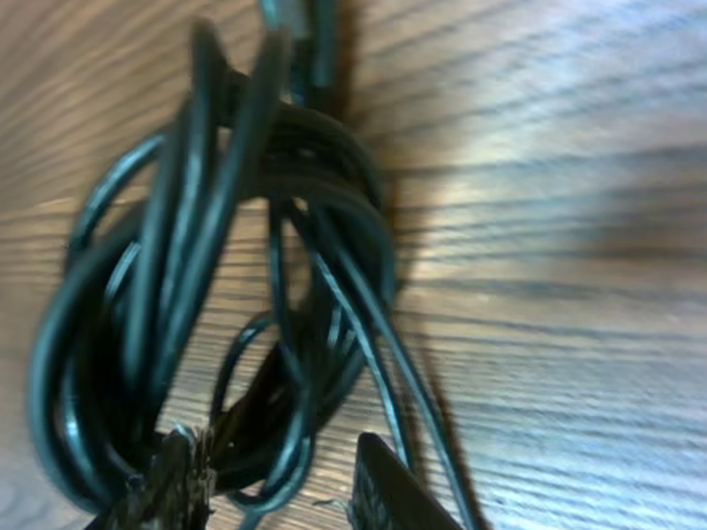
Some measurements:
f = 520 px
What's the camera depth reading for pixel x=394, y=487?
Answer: 7.2 cm
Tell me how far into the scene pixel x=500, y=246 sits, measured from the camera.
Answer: 14.0 cm
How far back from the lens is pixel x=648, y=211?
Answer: 12.4 cm
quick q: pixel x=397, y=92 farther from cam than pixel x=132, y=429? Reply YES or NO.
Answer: YES
